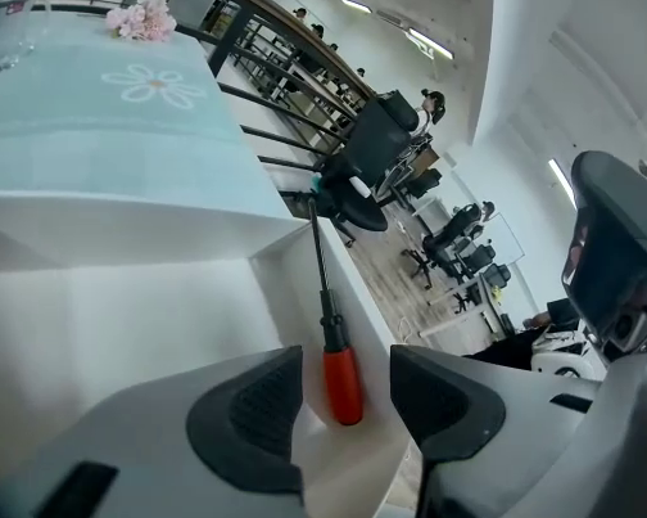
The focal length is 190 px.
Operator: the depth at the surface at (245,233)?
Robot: Maybe 12 cm.
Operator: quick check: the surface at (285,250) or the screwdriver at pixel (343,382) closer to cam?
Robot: The screwdriver at pixel (343,382) is nearer the lens.
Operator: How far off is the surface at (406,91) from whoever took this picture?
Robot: 376 cm from the camera.
